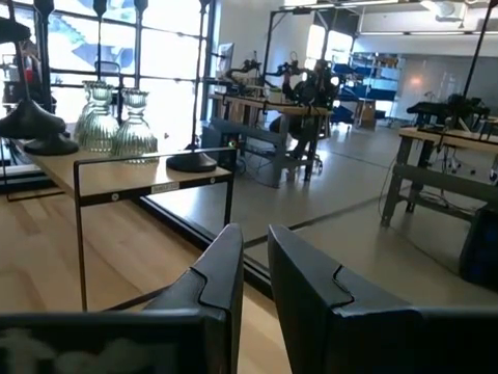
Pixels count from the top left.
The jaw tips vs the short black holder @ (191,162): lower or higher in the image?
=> lower
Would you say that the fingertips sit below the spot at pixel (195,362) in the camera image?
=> no
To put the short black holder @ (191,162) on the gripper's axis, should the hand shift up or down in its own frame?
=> down
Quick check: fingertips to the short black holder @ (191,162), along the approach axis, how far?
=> 31.8 cm
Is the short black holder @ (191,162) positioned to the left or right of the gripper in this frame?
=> left
